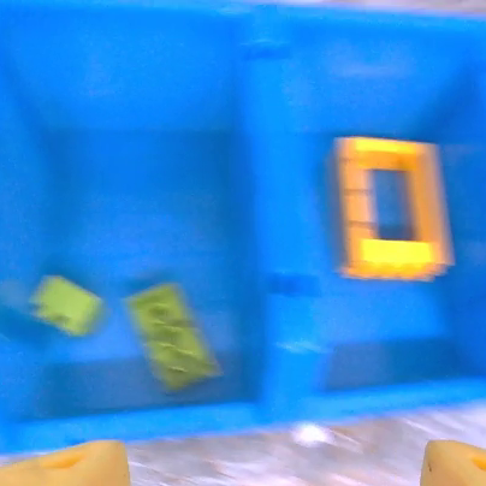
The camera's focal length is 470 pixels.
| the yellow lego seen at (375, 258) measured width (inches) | 2.9 |
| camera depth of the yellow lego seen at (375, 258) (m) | 0.324 |
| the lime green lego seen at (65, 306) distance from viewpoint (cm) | 27.9 |
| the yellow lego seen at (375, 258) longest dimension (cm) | 10.4 |
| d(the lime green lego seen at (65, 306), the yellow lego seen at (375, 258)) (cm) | 20.2 |
